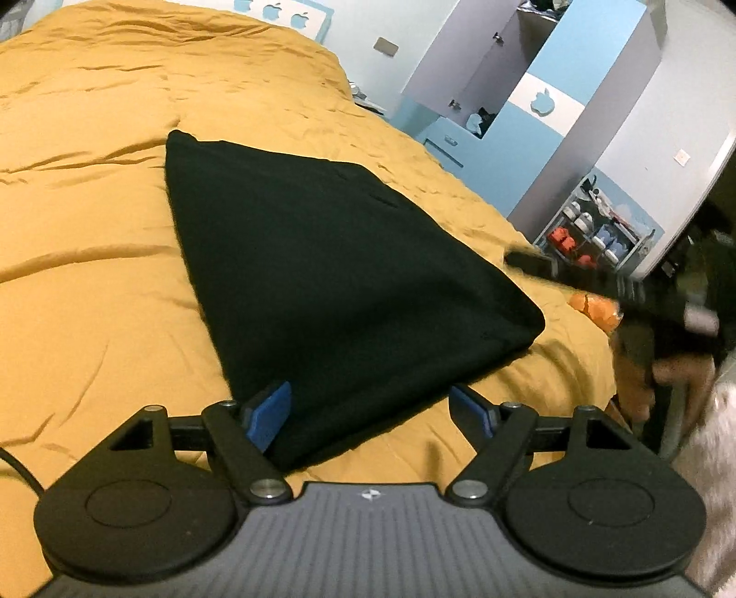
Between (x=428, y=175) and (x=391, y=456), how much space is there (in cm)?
74.8

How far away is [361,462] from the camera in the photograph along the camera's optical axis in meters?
0.170

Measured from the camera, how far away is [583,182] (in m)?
1.621

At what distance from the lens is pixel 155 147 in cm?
37.0

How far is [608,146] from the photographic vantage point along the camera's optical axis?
1.575m

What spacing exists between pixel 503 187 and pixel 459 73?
32.30 inches

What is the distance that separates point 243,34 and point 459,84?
133.7 centimetres

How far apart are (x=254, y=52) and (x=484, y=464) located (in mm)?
1775

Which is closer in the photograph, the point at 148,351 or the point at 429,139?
the point at 148,351

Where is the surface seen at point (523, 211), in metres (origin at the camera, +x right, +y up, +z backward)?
(0.844, 0.553, -1.701)

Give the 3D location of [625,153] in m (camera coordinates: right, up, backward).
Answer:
(1.571, 0.973, -1.505)

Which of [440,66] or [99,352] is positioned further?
[440,66]

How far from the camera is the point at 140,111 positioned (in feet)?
1.474

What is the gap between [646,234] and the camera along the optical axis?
57.11 inches

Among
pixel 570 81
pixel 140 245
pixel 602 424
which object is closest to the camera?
pixel 602 424

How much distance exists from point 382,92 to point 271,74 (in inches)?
44.26

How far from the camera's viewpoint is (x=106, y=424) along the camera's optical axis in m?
0.119

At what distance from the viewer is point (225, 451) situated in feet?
0.240

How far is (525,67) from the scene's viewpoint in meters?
1.805

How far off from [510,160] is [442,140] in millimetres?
543

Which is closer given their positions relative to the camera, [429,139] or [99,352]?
[99,352]

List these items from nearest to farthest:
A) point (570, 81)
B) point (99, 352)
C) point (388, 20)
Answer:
point (99, 352) < point (570, 81) < point (388, 20)

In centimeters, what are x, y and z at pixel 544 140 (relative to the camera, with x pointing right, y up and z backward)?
(90.7, 89.7, -145.9)
